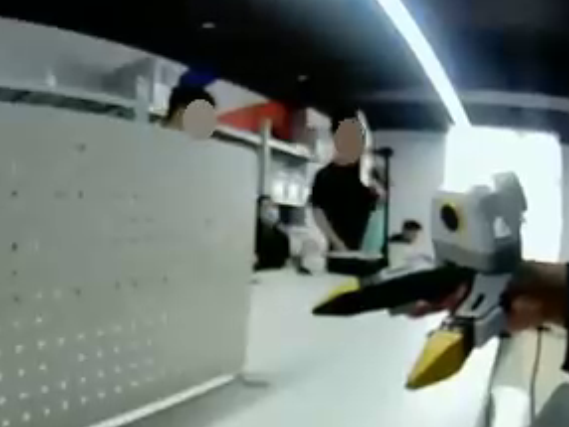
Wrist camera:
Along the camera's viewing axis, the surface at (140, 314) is 0.478 meters out.
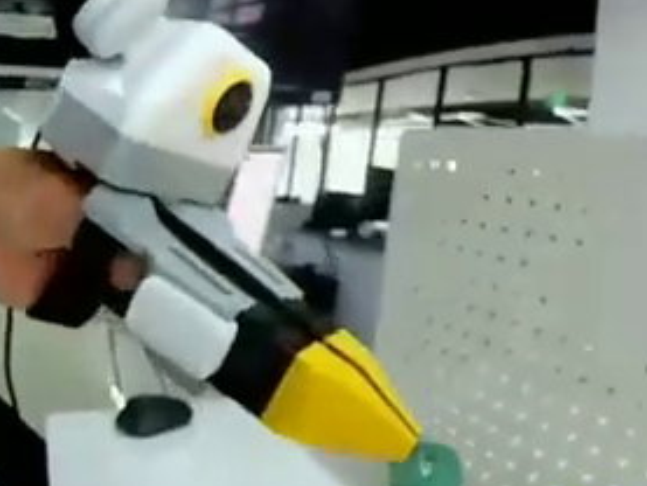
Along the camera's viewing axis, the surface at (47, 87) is 5.293 meters out.
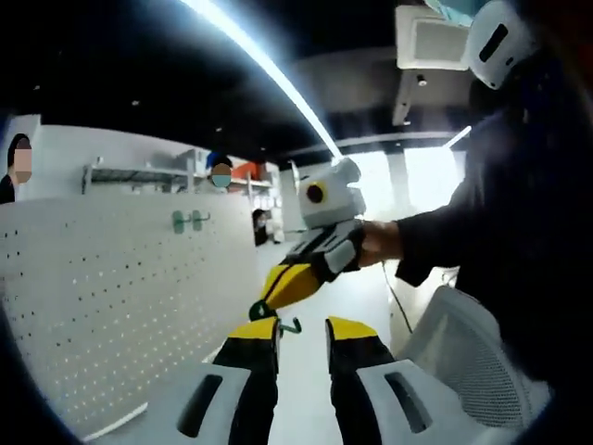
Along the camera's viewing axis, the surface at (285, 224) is 5.312 meters out.
